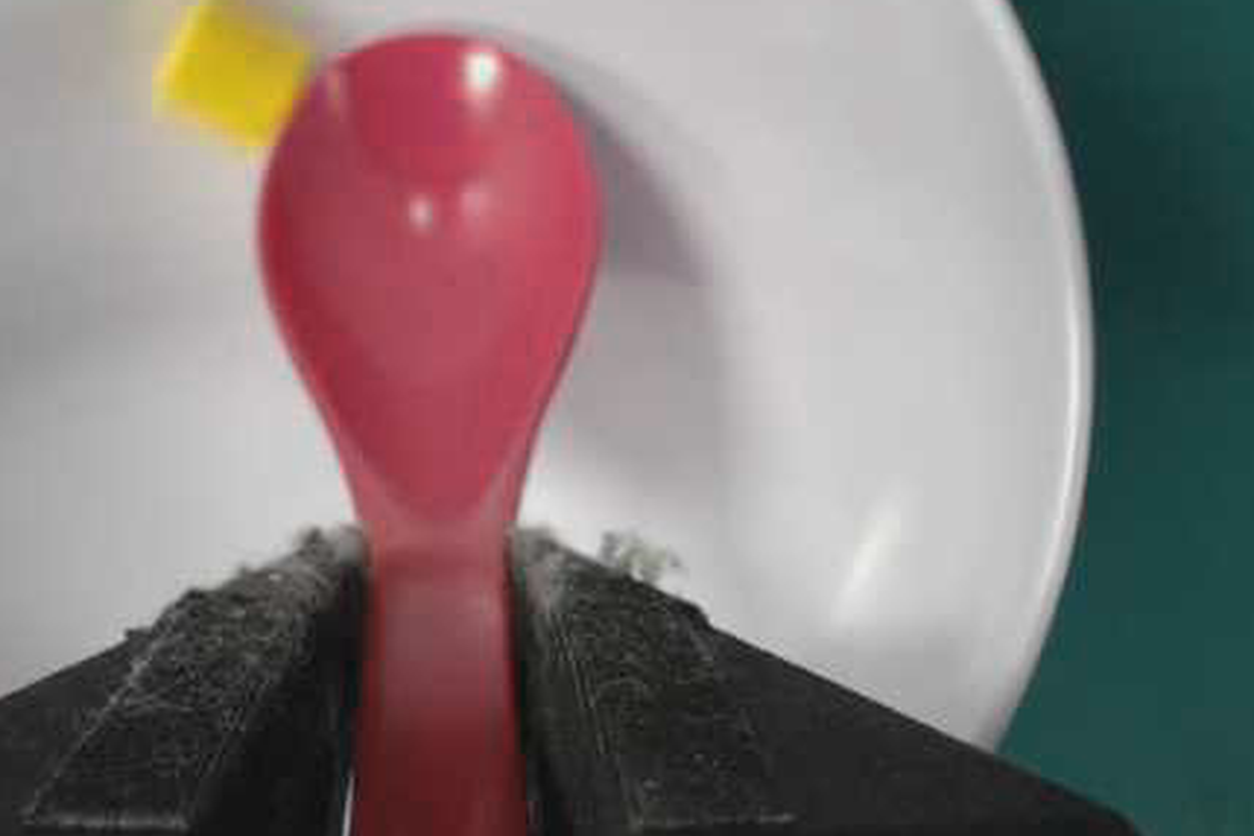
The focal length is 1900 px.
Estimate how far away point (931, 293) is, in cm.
20.3
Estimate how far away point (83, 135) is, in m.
0.238
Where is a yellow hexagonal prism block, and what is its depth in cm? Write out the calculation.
Location: (232, 65)
Edge pixels: (201, 127), (264, 8)
Apparent size = sqrt((264 - 201)^2 + (127 - 8)^2) = 135 px
Real size: about 1.7 cm
Depth = focal length * real size / apparent size = 1900 * 1.7 / 135 = 23.9 cm
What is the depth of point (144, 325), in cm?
24.3
